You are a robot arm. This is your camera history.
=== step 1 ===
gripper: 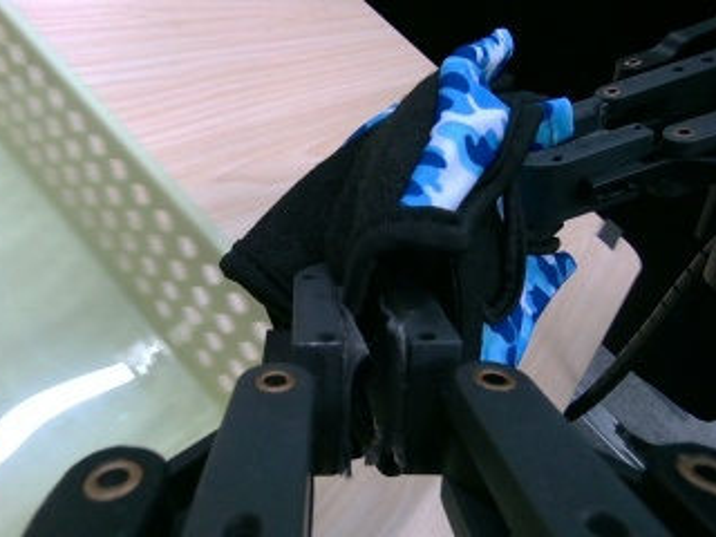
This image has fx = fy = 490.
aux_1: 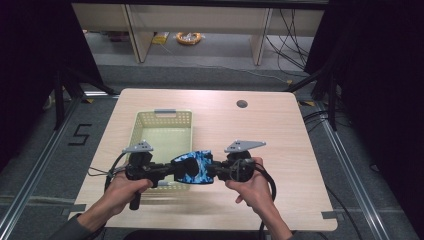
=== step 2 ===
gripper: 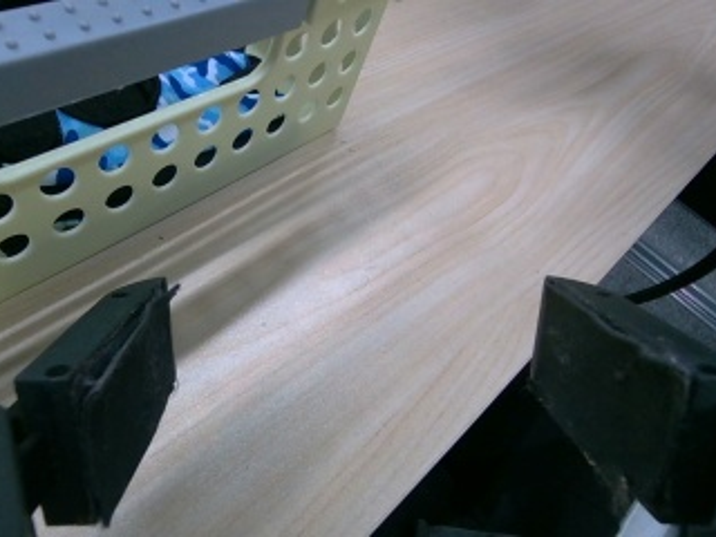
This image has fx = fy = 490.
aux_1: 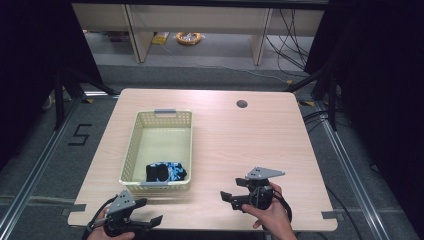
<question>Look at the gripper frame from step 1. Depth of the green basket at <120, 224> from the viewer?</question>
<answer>209 millimetres.</answer>
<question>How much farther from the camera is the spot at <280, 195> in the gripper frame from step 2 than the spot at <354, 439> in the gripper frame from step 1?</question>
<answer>87 millimetres.</answer>
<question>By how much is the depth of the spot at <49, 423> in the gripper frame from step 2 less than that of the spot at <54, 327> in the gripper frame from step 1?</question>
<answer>151 millimetres.</answer>
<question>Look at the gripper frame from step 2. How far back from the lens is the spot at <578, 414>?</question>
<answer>85 millimetres.</answer>
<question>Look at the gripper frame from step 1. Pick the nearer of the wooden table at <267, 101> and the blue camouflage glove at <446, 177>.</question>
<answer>The blue camouflage glove.</answer>
